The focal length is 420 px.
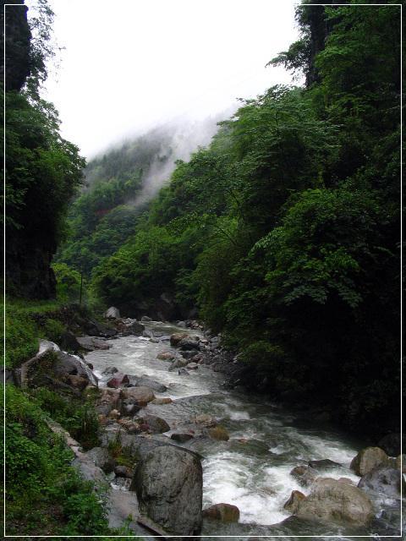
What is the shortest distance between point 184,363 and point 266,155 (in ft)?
29.7

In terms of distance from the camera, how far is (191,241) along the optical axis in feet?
139

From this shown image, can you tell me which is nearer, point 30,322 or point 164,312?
point 30,322

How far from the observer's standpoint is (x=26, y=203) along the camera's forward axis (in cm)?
2147

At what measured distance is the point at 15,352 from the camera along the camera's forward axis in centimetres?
1054

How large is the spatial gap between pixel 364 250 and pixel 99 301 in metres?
37.0

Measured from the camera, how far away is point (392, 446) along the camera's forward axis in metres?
9.18

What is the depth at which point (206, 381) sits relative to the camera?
15.3 meters

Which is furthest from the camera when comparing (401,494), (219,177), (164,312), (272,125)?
(164,312)

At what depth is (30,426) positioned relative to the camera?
6395 mm

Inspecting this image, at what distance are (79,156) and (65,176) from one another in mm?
2181

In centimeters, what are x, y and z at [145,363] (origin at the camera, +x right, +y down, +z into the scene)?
(-244, 399, 1806)

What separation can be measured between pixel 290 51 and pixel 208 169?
15433mm

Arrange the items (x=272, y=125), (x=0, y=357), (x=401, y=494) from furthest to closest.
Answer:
(x=272, y=125), (x=0, y=357), (x=401, y=494)

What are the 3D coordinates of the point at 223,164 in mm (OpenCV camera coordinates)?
(807, -4132, 16469)

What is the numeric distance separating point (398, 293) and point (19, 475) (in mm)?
8516

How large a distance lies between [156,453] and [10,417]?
229cm

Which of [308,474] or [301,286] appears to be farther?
[301,286]

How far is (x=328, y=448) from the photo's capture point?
31.1 feet

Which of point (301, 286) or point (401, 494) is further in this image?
point (301, 286)

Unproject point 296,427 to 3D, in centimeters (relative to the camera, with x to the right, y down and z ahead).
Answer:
(238, 400, 1078)

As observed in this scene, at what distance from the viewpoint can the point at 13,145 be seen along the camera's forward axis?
719 inches

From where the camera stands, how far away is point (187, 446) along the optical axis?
9.26 meters
